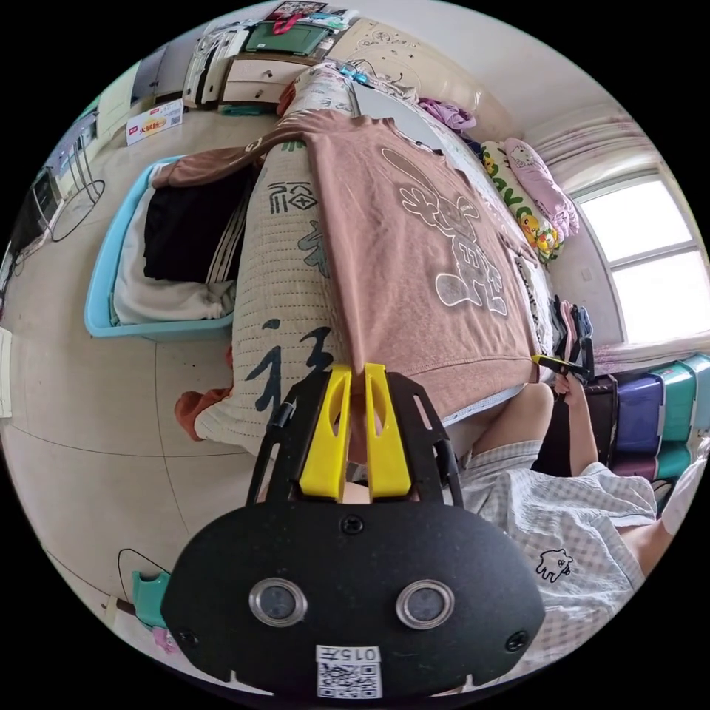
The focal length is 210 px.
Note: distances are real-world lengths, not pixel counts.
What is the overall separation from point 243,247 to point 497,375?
42.4cm

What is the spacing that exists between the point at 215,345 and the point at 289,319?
46.6 centimetres

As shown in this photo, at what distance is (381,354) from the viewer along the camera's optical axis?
7.73 inches

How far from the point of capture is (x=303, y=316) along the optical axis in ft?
0.574

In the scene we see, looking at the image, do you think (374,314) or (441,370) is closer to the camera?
(374,314)

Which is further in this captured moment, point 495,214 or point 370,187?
point 495,214

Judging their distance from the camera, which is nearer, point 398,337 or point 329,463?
point 329,463

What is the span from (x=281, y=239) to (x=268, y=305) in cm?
7.6

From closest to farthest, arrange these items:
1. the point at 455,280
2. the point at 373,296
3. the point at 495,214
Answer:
1. the point at 373,296
2. the point at 455,280
3. the point at 495,214

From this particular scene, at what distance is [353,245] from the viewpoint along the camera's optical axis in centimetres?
20.8

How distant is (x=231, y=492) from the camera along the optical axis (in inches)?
18.06

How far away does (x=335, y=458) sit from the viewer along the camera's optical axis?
70mm

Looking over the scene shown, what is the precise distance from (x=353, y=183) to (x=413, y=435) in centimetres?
32.1

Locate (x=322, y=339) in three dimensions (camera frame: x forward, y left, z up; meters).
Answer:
(0.174, 0.029, 0.018)

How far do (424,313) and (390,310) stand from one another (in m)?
0.052

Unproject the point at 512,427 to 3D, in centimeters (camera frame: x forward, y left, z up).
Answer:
(46.3, -42.7, -18.2)

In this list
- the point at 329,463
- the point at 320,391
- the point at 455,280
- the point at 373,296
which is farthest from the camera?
the point at 455,280

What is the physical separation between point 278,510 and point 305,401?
0.051m

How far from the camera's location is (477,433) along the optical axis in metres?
0.553

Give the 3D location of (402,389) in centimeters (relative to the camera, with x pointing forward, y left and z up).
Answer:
(10.1, -2.2, -1.4)

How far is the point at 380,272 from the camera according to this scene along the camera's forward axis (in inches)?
8.56

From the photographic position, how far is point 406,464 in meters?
0.068

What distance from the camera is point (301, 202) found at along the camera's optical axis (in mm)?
196
